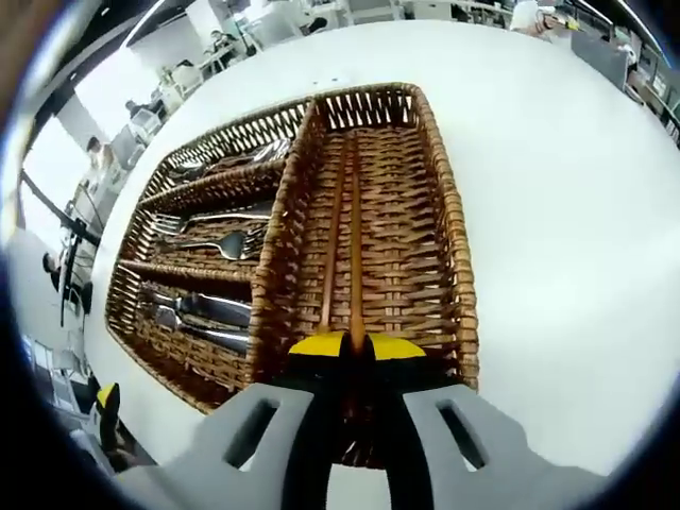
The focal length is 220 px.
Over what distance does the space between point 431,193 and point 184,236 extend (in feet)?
0.800

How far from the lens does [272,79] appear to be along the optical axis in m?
0.378

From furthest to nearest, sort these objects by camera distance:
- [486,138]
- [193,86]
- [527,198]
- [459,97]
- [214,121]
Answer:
[193,86] > [214,121] > [459,97] > [486,138] > [527,198]

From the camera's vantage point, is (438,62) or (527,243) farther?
(438,62)

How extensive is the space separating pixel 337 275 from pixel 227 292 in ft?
0.267

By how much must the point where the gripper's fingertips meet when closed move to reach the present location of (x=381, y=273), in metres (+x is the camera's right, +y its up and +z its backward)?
(0.006, 0.034, -0.005)

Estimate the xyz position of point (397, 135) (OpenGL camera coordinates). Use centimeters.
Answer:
(4.1, 9.2, -18.6)

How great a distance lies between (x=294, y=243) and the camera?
0.453 feet

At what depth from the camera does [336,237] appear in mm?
147

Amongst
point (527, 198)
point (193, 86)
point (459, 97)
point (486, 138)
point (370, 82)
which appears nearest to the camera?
point (527, 198)

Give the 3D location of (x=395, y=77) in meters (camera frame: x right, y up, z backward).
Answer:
(0.063, 0.232, -0.261)

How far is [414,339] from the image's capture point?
111 mm

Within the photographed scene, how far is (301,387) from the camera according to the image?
0.207ft

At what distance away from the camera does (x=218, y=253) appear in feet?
0.561

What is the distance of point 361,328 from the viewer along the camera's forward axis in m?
0.115

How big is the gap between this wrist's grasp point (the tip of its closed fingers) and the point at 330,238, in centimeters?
6.3

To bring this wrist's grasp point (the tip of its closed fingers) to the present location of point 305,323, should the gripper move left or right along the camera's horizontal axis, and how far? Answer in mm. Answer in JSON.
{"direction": "left", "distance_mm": 39}

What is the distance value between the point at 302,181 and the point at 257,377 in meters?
0.124

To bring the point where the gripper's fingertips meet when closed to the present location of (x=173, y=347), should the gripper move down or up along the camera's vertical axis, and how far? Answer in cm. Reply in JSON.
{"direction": "down", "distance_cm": 4.7}

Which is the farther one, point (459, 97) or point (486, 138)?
point (459, 97)

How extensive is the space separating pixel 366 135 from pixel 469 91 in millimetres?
170

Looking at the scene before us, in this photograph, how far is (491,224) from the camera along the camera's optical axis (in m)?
0.139

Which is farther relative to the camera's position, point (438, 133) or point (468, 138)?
point (468, 138)

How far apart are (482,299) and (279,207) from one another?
13.3 cm

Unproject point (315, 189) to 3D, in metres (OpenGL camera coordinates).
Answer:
(-0.029, 0.037, -0.169)

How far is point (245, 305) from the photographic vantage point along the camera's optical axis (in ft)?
0.469

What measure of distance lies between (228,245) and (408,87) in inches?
7.95
